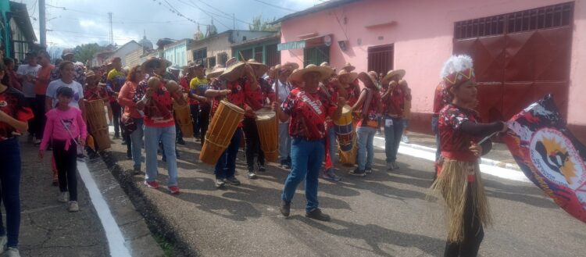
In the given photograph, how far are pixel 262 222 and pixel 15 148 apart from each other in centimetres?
252

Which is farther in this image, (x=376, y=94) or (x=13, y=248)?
(x=376, y=94)

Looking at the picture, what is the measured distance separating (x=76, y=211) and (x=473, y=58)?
30.8ft

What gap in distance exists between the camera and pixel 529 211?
5422 millimetres

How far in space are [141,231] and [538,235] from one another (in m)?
4.25

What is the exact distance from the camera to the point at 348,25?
15.5 meters

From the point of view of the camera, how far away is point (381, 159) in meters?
8.70

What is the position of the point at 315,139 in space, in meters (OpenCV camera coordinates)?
(0.25, 0.12, 4.80)

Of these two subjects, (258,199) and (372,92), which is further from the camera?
(372,92)

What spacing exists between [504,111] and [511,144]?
305 inches

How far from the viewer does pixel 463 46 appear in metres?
11.1

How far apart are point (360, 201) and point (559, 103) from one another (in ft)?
19.3

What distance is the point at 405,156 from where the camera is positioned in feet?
29.6

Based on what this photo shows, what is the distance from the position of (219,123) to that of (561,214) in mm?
4388

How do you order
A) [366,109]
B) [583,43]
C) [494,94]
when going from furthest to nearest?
1. [494,94]
2. [583,43]
3. [366,109]

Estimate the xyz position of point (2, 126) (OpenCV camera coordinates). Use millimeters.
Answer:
(-2511, -14, 3758)

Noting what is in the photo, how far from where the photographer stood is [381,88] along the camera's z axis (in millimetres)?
7953

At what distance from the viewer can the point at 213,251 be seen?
4.03 m

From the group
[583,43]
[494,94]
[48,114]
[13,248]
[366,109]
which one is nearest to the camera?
[13,248]

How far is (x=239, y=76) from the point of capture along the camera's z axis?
6.21m

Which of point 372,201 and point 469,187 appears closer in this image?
point 469,187

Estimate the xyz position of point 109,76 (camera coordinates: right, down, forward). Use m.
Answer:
(-4.15, -1.17, 9.84)

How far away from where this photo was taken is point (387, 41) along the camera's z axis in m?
13.8
